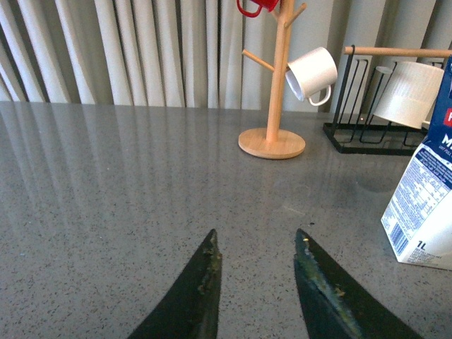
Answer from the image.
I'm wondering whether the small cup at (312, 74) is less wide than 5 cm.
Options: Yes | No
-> No
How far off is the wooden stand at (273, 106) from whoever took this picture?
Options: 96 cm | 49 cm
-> 49 cm
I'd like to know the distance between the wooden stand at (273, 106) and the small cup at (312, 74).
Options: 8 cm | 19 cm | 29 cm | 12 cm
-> 8 cm
